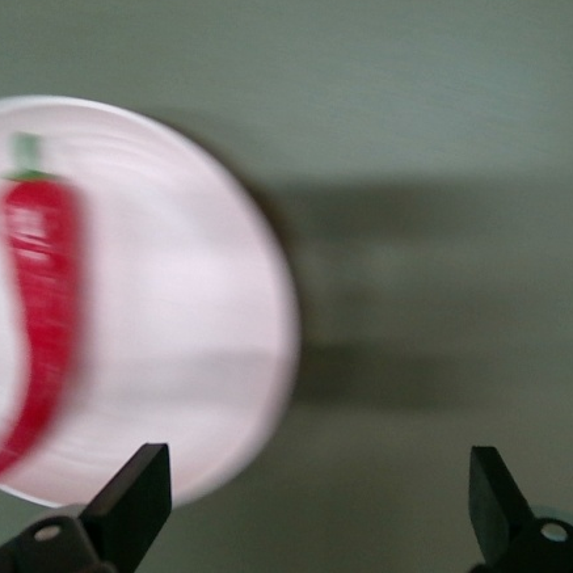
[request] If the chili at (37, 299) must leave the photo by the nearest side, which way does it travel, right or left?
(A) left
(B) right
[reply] A
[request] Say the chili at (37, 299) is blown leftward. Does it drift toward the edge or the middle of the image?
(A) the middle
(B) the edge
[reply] B
